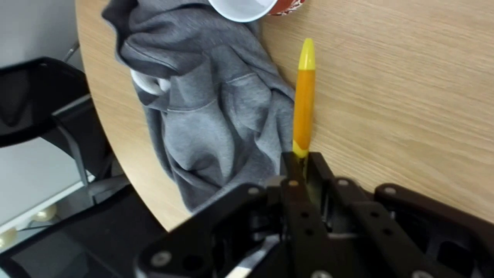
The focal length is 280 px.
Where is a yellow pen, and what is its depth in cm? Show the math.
Pixel: (306, 79)
Edges: (295, 100), (313, 102)
Size in pixels = sqrt((313 - 295)^2 + (102 - 100)^2) = 18 px
Physical size ≈ 1.1 cm
Depth = focal length * physical size / size in pixels = 280 * 1.1 / 18 = 17.1 cm
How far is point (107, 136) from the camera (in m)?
0.665
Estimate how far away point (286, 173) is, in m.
0.142
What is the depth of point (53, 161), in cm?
156.1
